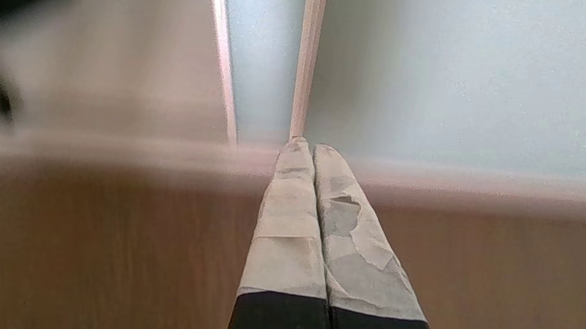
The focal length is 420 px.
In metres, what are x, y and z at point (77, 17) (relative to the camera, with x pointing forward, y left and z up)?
(0.875, 0.464, 0.317)

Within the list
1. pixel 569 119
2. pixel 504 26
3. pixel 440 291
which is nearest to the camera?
pixel 504 26

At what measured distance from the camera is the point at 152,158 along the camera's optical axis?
2.494 ft

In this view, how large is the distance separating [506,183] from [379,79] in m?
0.372

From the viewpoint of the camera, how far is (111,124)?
2.547 feet

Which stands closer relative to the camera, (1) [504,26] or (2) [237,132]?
(1) [504,26]

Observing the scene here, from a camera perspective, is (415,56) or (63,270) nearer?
(415,56)

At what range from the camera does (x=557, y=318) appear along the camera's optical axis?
78.0 cm

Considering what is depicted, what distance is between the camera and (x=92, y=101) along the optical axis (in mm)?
787

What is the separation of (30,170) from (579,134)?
94.4 centimetres

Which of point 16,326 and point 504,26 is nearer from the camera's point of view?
point 504,26

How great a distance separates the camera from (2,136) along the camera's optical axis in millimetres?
740

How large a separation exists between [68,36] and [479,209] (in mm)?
916

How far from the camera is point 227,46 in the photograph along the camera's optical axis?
1.741ft

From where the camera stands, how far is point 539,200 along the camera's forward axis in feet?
2.667

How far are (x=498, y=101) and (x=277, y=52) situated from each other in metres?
0.305

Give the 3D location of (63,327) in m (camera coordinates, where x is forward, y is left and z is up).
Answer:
(0.662, 0.383, -0.271)

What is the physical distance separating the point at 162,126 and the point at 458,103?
0.516 metres

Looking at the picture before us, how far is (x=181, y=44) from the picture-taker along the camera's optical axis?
0.868 meters

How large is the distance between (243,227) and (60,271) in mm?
334

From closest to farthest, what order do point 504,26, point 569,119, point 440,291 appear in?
point 504,26 < point 569,119 < point 440,291

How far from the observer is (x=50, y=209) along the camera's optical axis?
76.3cm

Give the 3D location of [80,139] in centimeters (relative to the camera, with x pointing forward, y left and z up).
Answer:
(75.9, 39.9, 4.7)
